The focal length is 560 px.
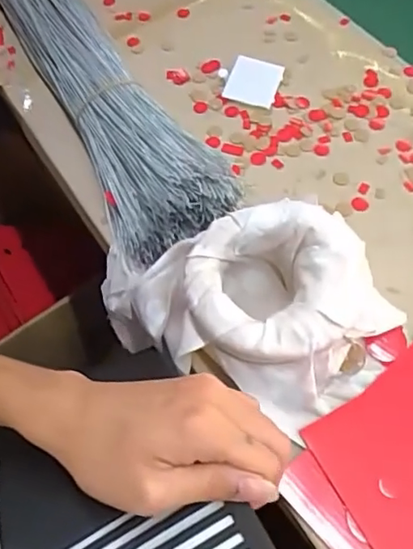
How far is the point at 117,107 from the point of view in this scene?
1.551 feet

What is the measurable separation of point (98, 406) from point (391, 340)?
0.218 meters

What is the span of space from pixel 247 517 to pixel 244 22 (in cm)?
49.4

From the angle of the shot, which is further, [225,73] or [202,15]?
[202,15]

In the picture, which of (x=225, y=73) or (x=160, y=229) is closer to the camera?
(x=160, y=229)

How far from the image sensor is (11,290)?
35.34 inches

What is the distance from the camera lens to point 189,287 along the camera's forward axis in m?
0.376

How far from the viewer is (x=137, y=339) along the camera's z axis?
0.472 metres

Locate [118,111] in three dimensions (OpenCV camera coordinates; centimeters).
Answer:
(-7.5, -13.9, 47.1)

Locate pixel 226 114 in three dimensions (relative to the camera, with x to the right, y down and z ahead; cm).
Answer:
(1.9, -15.3, 53.3)

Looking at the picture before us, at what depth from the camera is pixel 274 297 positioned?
0.433 metres

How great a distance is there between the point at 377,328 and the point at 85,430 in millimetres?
208

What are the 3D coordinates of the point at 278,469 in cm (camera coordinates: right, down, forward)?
(3.6, 9.9, 29.3)

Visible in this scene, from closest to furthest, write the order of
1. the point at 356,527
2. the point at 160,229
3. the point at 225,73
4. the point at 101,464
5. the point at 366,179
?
the point at 101,464 → the point at 356,527 → the point at 160,229 → the point at 366,179 → the point at 225,73

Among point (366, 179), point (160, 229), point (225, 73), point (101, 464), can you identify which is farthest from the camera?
point (225, 73)

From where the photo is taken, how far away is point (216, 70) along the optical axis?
548 millimetres

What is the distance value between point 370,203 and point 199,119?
177 millimetres

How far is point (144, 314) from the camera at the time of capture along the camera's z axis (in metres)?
0.428

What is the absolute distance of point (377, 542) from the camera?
0.353m

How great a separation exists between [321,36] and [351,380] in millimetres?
382

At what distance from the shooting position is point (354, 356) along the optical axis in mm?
406

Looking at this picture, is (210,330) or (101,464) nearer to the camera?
(101,464)

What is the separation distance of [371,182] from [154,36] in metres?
0.284
